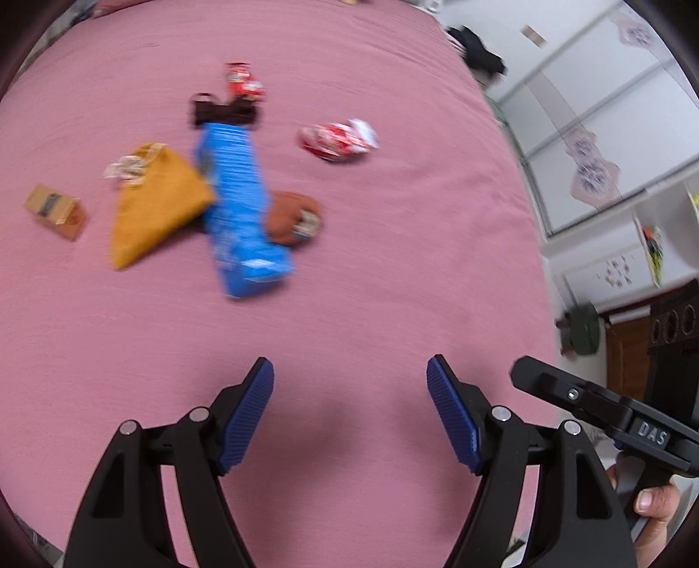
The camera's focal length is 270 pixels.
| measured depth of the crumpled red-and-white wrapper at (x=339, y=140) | 0.298 m |
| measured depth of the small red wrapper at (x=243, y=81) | 0.283 m |
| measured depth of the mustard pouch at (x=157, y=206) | 0.194 m |
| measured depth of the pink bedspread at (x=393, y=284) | 0.301 m |
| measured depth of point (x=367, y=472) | 0.237 m |
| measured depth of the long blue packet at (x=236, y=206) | 0.205 m |
